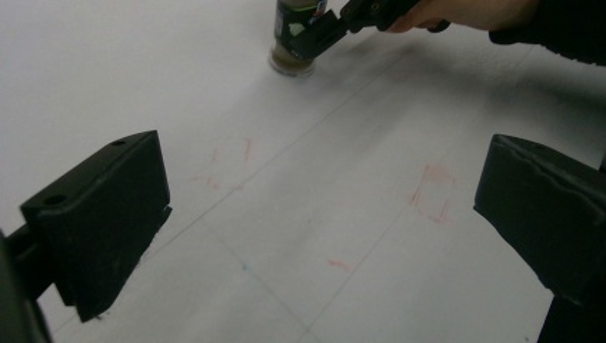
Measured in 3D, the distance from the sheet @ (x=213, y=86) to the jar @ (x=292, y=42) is 7.2 centimeters.
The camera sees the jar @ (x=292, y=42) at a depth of 24.0 centimeters.
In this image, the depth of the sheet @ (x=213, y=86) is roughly 25.1 centimeters.
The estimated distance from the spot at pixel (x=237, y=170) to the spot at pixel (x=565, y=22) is 27.0 centimeters.
